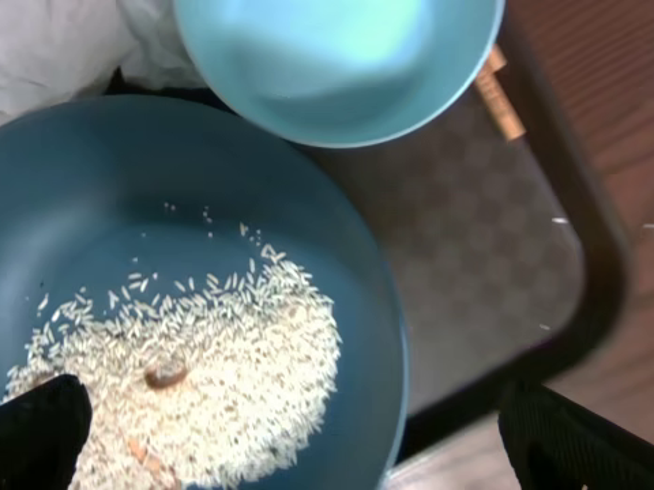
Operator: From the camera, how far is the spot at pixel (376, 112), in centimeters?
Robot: 20.4 cm
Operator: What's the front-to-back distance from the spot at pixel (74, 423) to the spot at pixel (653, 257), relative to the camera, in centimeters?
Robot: 14.1 cm
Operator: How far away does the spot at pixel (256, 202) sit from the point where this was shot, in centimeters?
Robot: 19.3 cm
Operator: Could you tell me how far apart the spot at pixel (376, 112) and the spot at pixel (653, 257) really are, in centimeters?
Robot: 15.3 cm
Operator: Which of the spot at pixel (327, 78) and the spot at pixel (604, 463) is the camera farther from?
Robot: the spot at pixel (327, 78)
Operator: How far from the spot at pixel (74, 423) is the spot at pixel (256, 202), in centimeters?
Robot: 12.3 cm
